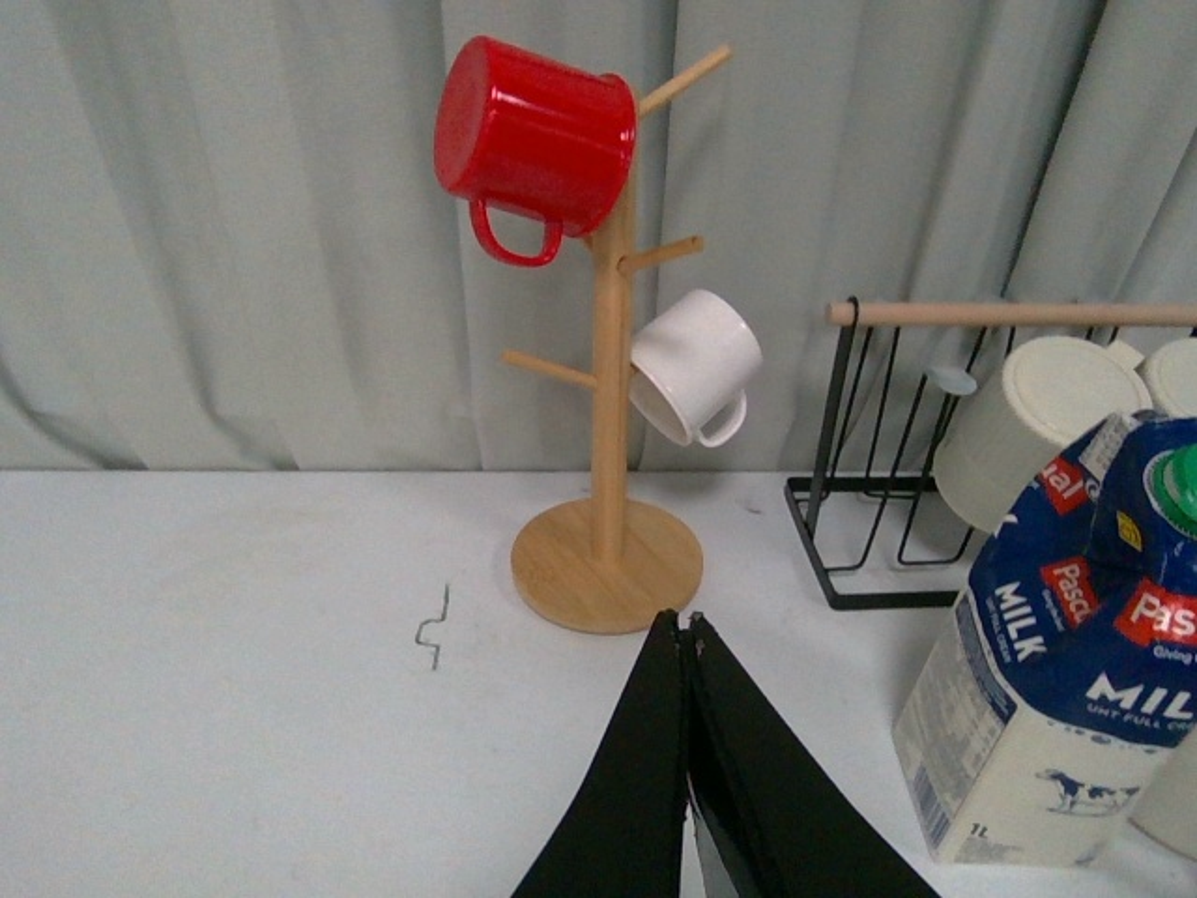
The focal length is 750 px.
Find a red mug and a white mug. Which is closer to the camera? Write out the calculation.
Red mug: at (533, 141), depth ≈ 30.5 cm
White mug: at (696, 356), depth ≈ 42.0 cm
Compare the depths: 30.5 < 42.0
Answer: red mug
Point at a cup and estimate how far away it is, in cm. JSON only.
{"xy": [1057, 384], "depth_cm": 38.4}
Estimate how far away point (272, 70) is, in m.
0.394
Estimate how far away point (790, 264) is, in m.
0.474
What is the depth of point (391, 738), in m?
0.386
